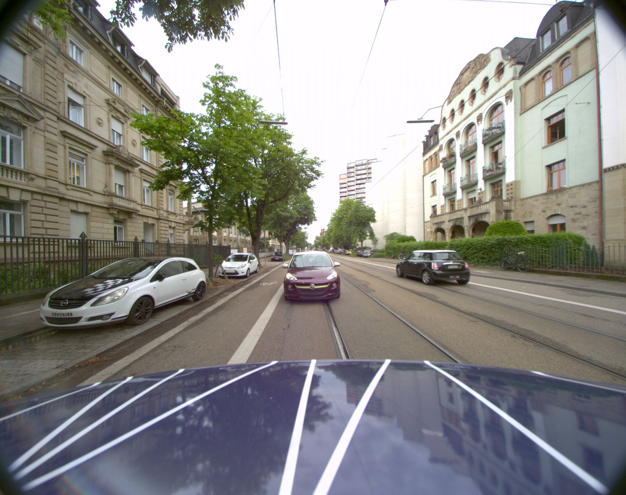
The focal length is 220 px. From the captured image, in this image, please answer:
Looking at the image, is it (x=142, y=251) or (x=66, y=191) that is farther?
(x=66, y=191)

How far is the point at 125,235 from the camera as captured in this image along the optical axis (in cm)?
1748

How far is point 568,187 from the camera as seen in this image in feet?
48.3

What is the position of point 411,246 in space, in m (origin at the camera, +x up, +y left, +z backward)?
(0.39, -10.85, -24.39)

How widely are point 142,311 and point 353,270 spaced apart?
13141 millimetres

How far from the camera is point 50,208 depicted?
12152 millimetres

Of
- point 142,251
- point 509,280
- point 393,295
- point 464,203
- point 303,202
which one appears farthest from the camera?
point 303,202

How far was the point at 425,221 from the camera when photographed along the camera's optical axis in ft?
108

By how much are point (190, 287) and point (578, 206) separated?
887 inches

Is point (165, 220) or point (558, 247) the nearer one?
point (558, 247)

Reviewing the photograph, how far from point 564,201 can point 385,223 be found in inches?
1507

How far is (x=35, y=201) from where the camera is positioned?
1153cm

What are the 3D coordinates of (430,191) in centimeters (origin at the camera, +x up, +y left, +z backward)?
(835, -1655, -3130)

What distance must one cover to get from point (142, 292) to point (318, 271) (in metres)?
4.43

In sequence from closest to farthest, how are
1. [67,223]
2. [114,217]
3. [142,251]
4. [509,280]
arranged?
[509,280], [142,251], [67,223], [114,217]

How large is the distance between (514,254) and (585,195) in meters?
6.61

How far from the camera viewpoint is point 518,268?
11717 millimetres

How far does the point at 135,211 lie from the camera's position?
17.8m

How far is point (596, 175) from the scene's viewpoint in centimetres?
1332

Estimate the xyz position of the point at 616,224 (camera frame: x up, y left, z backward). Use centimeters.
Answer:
(142, -1696, -1233)

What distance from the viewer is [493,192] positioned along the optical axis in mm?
20546

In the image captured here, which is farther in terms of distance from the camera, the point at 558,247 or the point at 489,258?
the point at 489,258

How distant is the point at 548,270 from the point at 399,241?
19.4 m
